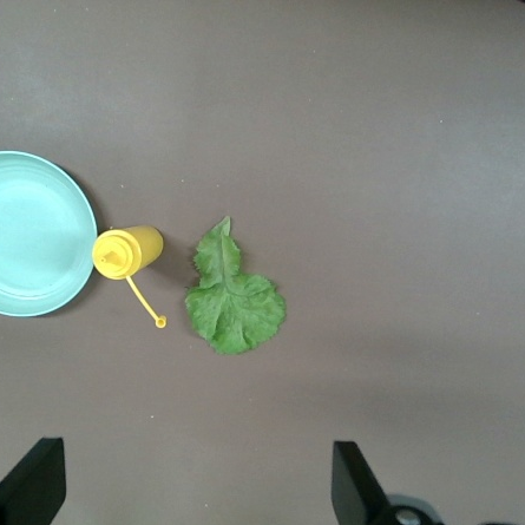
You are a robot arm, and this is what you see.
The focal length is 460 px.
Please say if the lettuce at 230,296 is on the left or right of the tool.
Right
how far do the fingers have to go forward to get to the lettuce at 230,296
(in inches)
16.0in
